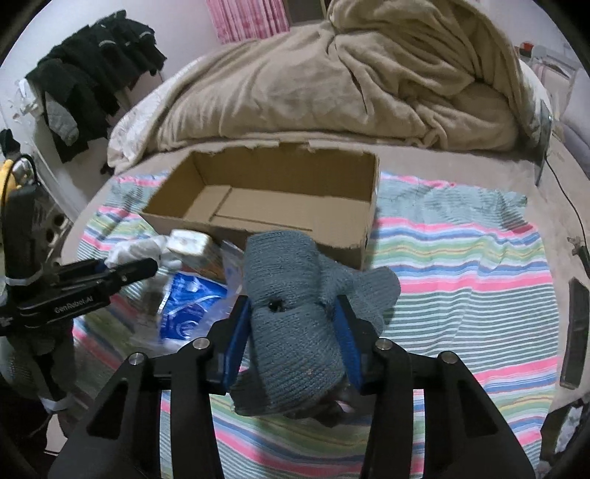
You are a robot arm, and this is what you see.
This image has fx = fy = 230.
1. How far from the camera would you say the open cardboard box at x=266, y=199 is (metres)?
I'd estimate 0.29 m.
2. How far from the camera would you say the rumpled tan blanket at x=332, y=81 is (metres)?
I'd estimate 0.34 m.
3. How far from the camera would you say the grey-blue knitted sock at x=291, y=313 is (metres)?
I'd estimate 0.10 m.
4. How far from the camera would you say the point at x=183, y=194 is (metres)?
I'd estimate 0.29 m.
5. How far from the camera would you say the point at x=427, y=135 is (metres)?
I'd estimate 0.34 m.
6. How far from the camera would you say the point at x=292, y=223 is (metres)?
I'd estimate 0.26 m.
